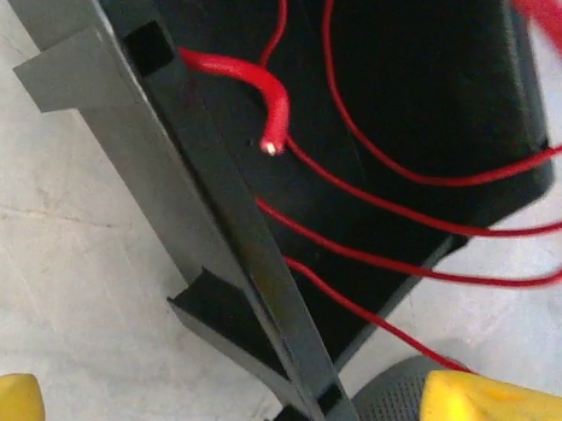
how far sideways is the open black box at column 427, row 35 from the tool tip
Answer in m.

Right: 0.062 meters

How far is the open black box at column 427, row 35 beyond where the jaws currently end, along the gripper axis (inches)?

Approx. 3.5 inches

